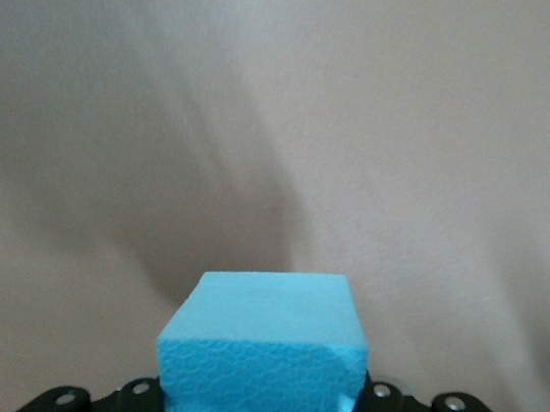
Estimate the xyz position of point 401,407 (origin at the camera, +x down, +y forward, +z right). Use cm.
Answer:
(5.6, 10.5, 3.5)

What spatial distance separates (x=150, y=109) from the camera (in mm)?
205

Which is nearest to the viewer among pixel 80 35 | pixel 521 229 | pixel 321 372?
pixel 321 372

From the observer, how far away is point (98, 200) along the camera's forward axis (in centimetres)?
21.1

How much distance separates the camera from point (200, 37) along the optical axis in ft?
0.659

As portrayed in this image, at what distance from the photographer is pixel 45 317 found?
0.218 meters

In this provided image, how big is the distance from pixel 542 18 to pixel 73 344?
310 millimetres

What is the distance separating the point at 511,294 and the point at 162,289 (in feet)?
0.670

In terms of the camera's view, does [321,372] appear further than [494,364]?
No

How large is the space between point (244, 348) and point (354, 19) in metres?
0.172

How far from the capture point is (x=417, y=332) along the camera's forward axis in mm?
228

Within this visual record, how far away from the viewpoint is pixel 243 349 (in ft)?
0.345

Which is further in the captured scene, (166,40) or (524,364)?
(524,364)

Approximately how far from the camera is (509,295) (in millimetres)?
227

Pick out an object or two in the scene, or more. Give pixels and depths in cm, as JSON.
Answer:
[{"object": "light blue block", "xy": [263, 362], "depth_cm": 10.5}]

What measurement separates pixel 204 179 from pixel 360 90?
9.5 cm

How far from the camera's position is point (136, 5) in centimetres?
19.8

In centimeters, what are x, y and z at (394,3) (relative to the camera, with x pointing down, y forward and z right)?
(-10.4, 20.2, 6.2)
